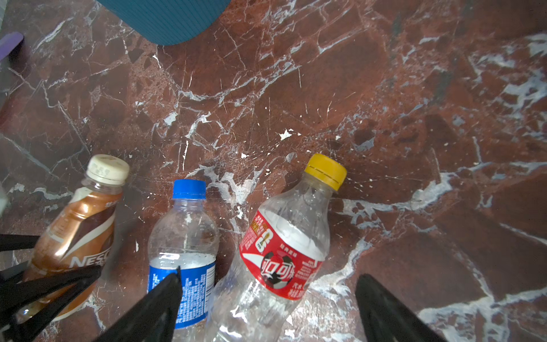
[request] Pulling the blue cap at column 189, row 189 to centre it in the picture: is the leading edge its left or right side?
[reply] right
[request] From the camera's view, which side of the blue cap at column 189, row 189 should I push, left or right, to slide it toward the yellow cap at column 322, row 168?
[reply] left
